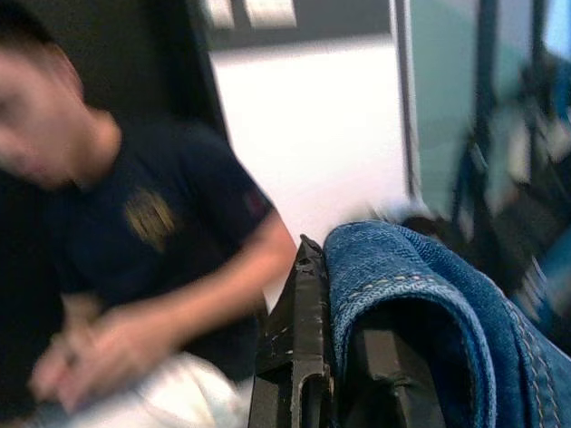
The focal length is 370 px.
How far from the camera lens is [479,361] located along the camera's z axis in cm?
6.3

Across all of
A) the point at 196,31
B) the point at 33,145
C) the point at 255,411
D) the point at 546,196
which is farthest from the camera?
the point at 196,31

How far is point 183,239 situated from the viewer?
1.881ft

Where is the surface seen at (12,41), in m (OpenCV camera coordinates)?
(-0.317, -0.200, 0.425)

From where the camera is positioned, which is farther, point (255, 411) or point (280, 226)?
point (280, 226)

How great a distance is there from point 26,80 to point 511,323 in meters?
0.536

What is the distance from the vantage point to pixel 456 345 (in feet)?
0.211

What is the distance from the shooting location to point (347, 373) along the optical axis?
6.1 centimetres

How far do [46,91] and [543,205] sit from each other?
21.97 inches

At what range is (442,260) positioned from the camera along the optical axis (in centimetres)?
9.2

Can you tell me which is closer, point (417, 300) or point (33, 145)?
point (417, 300)

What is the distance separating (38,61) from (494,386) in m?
0.553

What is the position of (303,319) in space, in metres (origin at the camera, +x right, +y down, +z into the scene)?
(0.003, 0.019, 0.067)

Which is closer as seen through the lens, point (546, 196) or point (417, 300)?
point (417, 300)

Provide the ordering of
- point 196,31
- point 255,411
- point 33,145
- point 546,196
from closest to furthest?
1. point 255,411
2. point 546,196
3. point 33,145
4. point 196,31

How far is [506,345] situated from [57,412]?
1.776 ft

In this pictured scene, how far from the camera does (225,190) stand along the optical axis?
0.565m

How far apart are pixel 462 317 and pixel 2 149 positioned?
0.572 m

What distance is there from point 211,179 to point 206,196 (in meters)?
0.028

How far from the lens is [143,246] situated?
573 millimetres

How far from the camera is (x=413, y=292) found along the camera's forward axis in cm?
6.2

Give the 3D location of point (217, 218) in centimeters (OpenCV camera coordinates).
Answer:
(-10.6, 0.7, 57.7)

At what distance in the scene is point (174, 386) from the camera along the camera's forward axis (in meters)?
0.523
